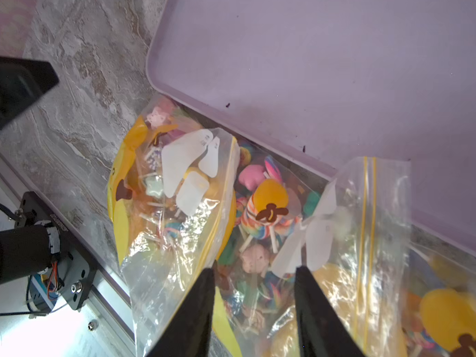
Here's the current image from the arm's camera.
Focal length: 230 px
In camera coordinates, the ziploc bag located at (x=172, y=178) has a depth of 18 cm.
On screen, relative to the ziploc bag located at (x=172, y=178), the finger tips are lower.
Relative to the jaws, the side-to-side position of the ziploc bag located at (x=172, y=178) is 6 cm to the left.
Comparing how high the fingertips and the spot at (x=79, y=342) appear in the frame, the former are higher.
